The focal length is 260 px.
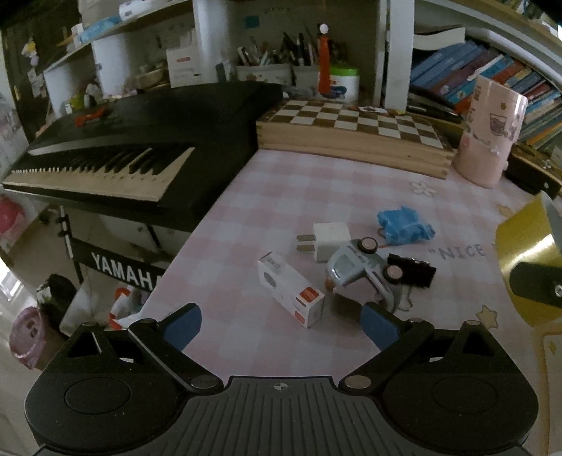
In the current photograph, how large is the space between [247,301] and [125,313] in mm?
814

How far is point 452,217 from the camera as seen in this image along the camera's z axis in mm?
260

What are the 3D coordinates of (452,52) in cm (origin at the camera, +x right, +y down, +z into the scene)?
(33.7, -37.5, 33.1)

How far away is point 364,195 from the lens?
290 mm

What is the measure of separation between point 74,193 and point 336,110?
1.509ft

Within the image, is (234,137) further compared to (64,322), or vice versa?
(64,322)

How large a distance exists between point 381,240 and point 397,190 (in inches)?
3.75

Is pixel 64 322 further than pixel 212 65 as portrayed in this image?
Yes

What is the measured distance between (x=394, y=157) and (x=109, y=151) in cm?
49.9

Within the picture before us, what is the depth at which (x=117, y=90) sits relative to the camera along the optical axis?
61.6 centimetres

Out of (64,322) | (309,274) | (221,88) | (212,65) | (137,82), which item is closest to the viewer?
(309,274)

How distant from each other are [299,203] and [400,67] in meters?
0.316

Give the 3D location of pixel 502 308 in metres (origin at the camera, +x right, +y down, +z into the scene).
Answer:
(0.204, 0.062, 0.174)

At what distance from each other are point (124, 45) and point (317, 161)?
0.805 metres

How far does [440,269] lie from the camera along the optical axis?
0.693 feet

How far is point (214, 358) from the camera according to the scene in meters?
0.168

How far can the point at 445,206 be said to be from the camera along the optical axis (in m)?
0.274

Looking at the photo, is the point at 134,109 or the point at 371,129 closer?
the point at 371,129

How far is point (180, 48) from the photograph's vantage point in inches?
19.47

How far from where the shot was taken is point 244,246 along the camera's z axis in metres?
0.243

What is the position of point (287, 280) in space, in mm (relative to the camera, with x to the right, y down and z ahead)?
(4, 26, 181)

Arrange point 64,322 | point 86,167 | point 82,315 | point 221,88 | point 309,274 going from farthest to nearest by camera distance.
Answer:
point 82,315, point 64,322, point 221,88, point 86,167, point 309,274

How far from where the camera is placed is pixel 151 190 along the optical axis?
298mm
